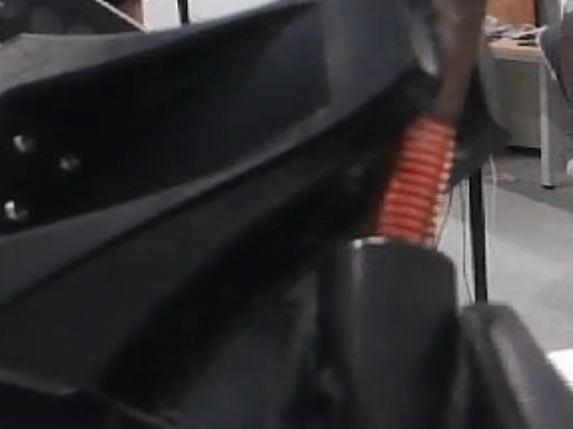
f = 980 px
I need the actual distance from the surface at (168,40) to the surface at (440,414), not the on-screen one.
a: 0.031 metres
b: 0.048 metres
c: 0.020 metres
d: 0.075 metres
d: 0.075 metres
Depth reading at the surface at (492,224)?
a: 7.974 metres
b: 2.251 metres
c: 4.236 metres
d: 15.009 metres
c: 4.236 metres
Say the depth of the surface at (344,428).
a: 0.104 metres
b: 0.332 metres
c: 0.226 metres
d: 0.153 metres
a: 0.104 metres
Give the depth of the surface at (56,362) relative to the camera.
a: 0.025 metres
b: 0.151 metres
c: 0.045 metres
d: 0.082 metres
b: 0.151 metres
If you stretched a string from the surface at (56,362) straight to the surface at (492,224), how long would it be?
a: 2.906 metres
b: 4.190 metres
b: 4.190 metres
